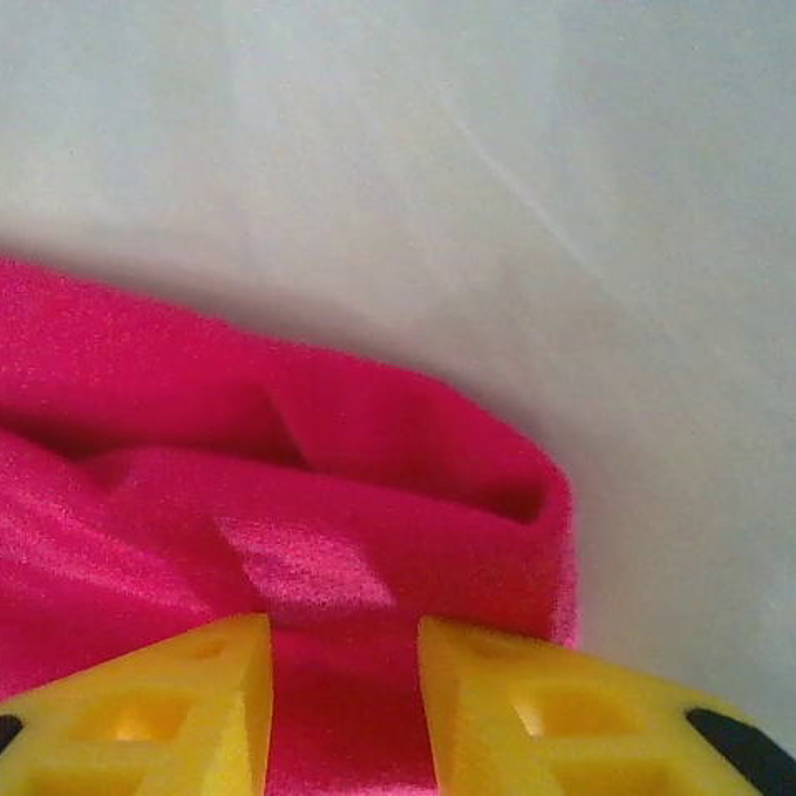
How much must you move, and which ways, to put your fingers on the t-shirt seen at (x=65, y=498)? [m]
Answer:
0.042 m to the left; 0.017 m up; 0.011 m forward
